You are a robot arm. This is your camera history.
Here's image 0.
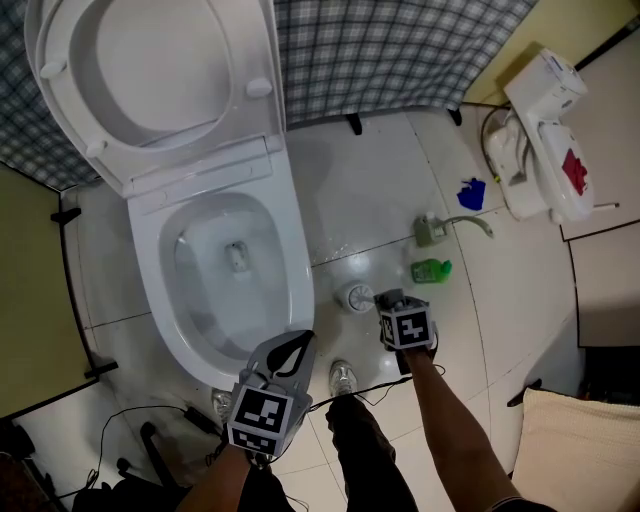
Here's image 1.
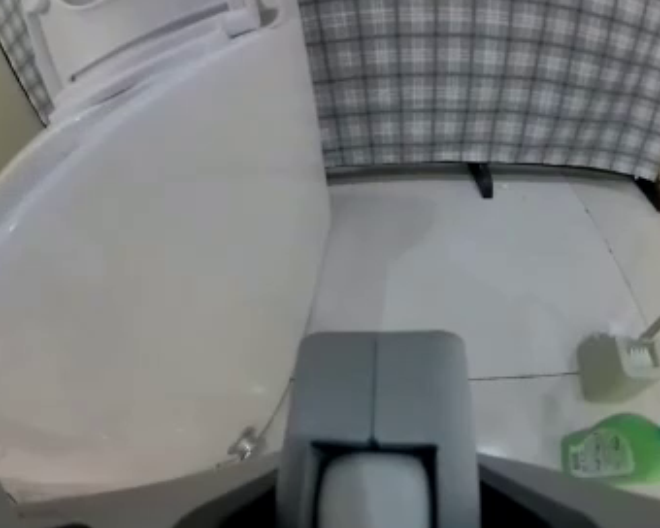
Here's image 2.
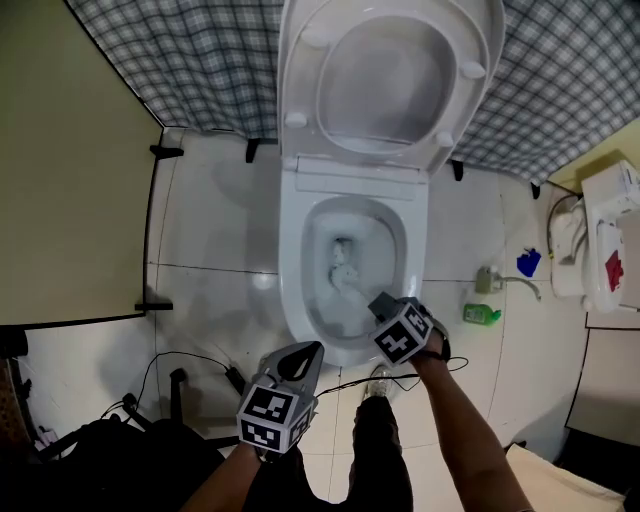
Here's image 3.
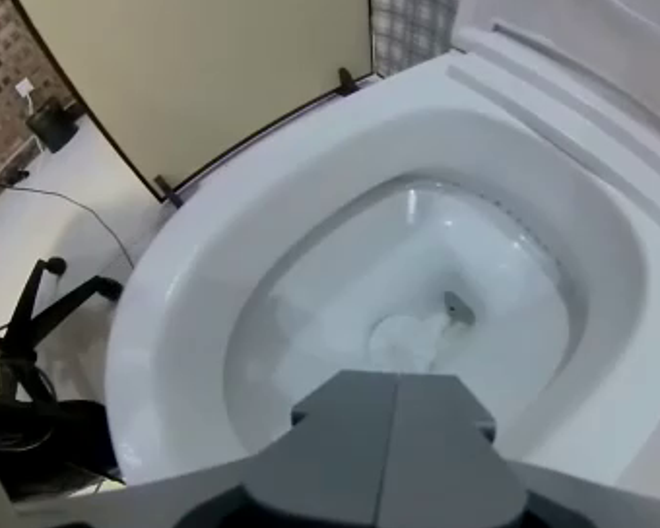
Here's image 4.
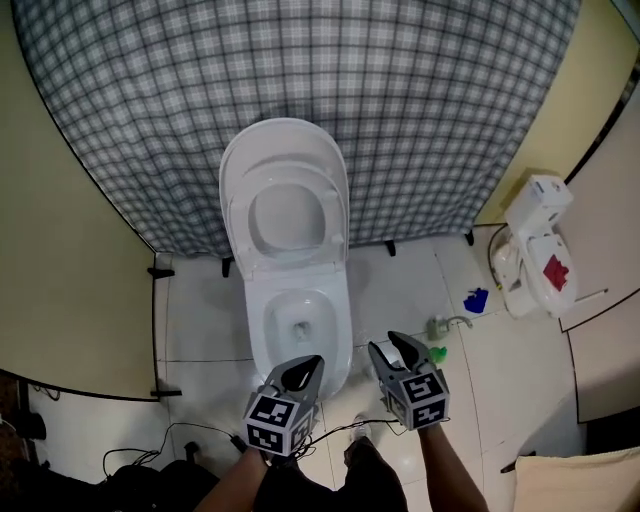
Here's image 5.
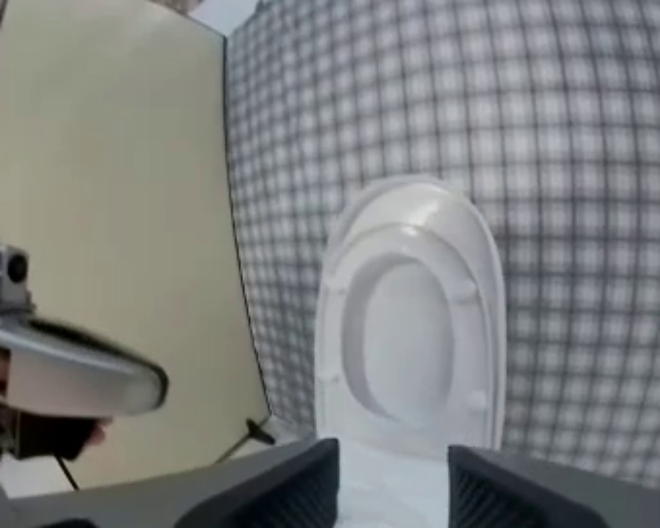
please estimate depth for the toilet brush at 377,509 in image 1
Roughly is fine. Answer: 52 millimetres.
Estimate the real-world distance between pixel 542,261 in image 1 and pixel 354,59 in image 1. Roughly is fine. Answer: 595 millimetres.
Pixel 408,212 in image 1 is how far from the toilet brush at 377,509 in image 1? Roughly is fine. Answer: 696 millimetres.
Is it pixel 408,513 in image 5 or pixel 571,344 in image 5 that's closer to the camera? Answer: Pixel 408,513 in image 5.
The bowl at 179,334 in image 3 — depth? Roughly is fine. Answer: 194 millimetres.
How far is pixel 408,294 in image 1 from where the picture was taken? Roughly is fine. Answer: 564 millimetres.
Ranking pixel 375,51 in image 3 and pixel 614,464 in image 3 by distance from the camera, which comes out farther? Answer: Pixel 375,51 in image 3.
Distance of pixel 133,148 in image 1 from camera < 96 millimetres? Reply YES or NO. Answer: NO.
